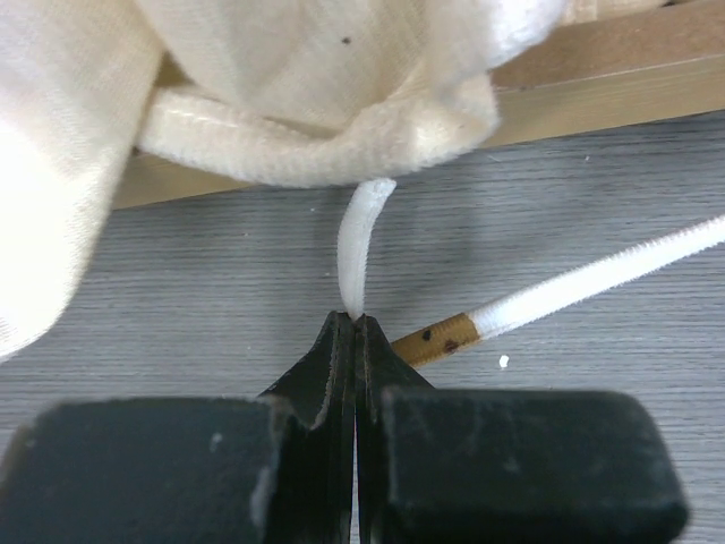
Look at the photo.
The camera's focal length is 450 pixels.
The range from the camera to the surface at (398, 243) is 6.8 inches.
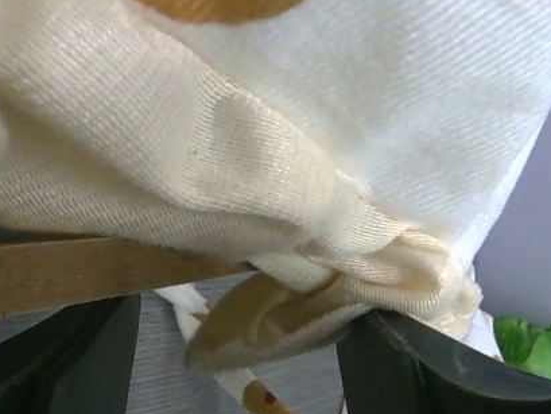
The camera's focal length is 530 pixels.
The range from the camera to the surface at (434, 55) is 3.0 inches.
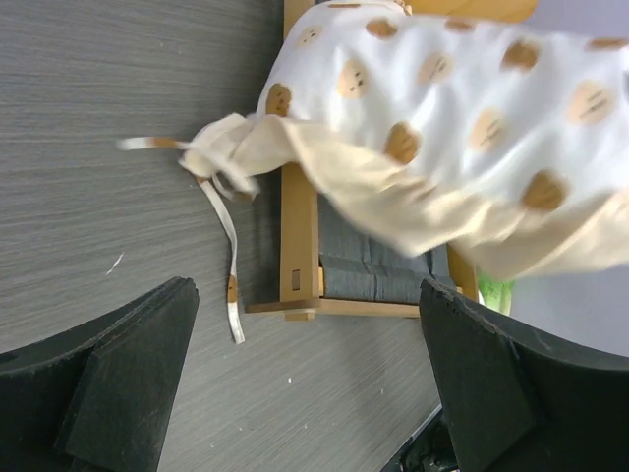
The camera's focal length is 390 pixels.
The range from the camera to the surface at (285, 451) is 17.5 inches.
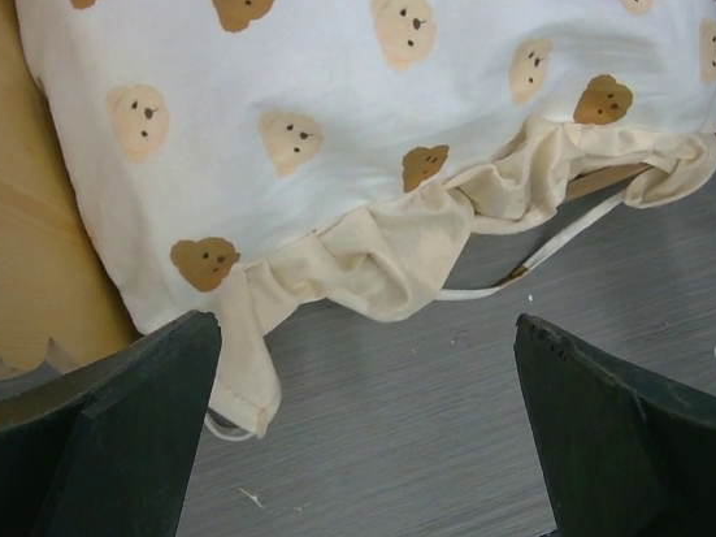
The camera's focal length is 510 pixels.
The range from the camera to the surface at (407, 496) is 16.1 inches.
